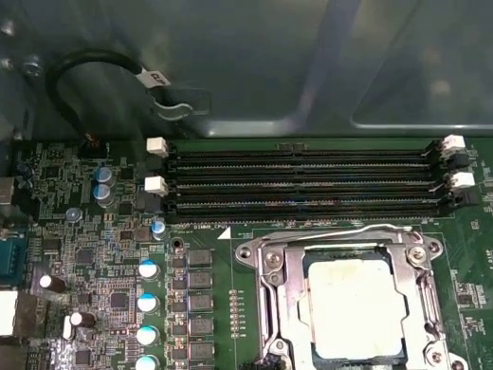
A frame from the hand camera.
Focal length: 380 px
is the cpu over 72 millimeters wide

no

Tell me the distance between the camera and the cpu. Reply in plain English.

Looking through the camera, the cpu is about 170 millimeters away.

Quick one: depth of the metal-framed motherboard socket? Reply in plain English.

The metal-framed motherboard socket lies at roughly 171 millimeters from the camera.

